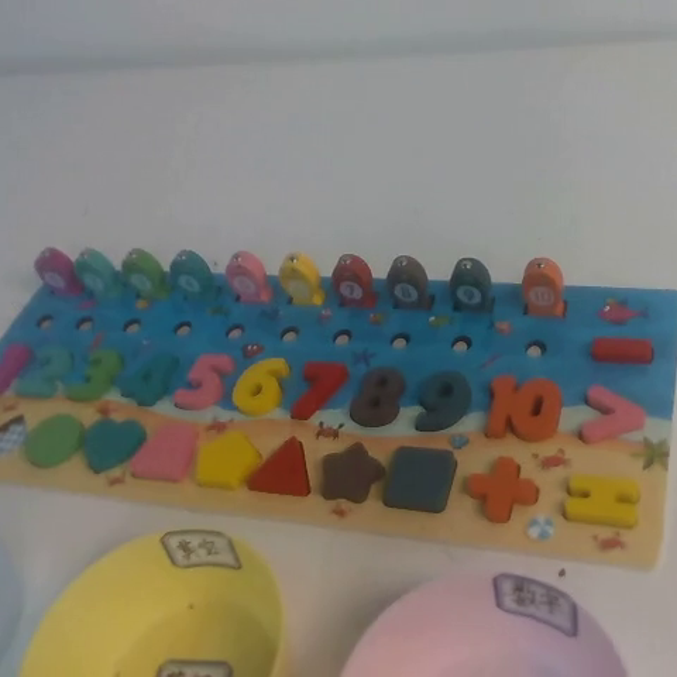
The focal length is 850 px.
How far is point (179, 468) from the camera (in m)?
0.48
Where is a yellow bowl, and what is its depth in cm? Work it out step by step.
Position in the image: (151, 608)
Edge pixels: (55, 602), (281, 602)
Apparent span = 281 - 55 = 226 px
Real span: about 10.3 cm
Distance = focal length * real span / apparent span = 850 * 10.3 / 226 = 38.7 cm
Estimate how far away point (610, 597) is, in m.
0.39
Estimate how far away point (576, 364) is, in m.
0.47
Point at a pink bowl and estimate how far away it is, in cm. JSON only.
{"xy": [488, 642], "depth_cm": 38.4}
